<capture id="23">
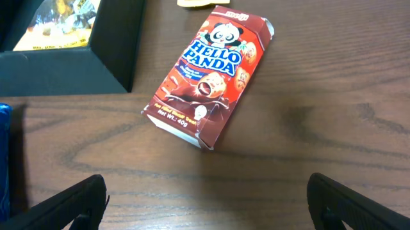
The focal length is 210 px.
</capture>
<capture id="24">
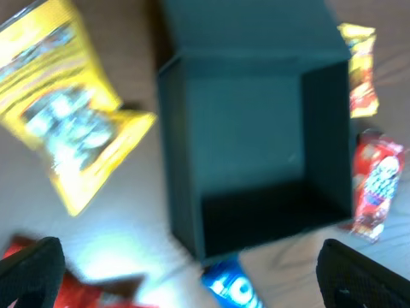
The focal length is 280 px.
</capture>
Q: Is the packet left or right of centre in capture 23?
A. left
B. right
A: A
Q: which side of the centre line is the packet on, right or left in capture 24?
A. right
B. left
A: B
